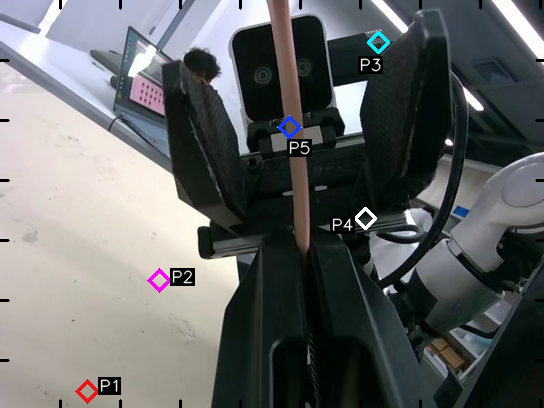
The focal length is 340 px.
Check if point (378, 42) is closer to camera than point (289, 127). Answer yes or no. No
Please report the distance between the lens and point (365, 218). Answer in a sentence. Point (365, 218) sits about 118 millimetres away.
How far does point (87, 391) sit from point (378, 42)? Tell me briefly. About 239 millimetres apart.
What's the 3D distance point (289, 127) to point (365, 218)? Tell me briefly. Best guess: 58 millimetres.
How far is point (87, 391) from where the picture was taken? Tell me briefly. 187 millimetres, roughly.
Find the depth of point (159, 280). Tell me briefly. 321 millimetres from the camera.
